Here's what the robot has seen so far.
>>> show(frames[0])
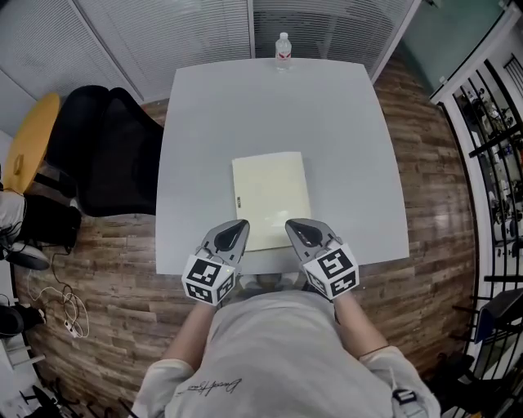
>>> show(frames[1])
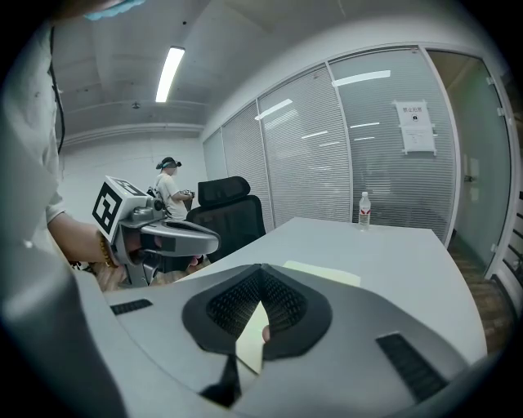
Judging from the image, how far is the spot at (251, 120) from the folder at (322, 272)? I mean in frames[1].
About 2.04 m.
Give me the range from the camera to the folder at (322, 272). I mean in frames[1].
About 0.33 m.
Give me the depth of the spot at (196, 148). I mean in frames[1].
About 2.87 m.
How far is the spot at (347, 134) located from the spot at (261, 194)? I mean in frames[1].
About 1.35 m.
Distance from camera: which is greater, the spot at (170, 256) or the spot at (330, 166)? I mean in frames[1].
The spot at (330, 166).
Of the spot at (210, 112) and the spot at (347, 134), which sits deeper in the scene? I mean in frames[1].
The spot at (210, 112).
